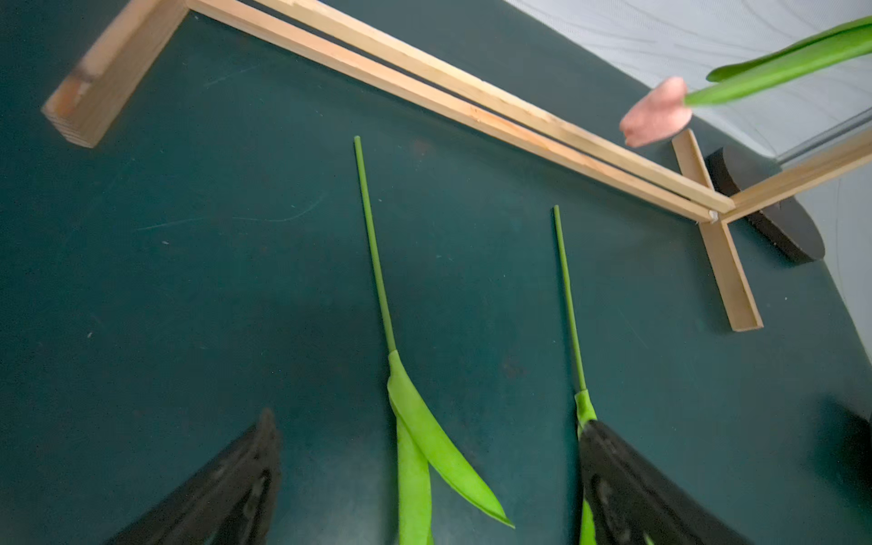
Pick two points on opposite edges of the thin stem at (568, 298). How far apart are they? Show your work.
Physical size ~ 15.9 cm
Edge pixels: (554, 206), (582, 391)
Apparent size = sqrt((582 - 554)**2 + (391 - 206)**2) = 187 px
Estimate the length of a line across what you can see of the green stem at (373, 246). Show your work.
Physical size ~ 15.8 cm
Edge pixels: (355, 137), (392, 351)
Apparent size = sqrt((392 - 355)**2 + (351 - 137)**2) = 217 px
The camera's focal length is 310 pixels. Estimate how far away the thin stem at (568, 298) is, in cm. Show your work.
Depth = focal length * physical size / apparent size = 310 * 15.9 / 187 = 26.4 cm
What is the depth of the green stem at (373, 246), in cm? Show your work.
Depth = focal length * physical size / apparent size = 310 * 15.8 / 217 = 22.6 cm
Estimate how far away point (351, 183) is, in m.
0.23
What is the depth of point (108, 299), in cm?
15.5
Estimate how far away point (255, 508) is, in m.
0.08
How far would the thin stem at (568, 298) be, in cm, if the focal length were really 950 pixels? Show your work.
Depth = focal length * physical size / apparent size = 950 * 15.9 / 187 = 80.8 cm
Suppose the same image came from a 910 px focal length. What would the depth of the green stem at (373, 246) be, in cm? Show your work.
Depth = focal length * physical size / apparent size = 910 * 15.8 / 217 = 66.3 cm
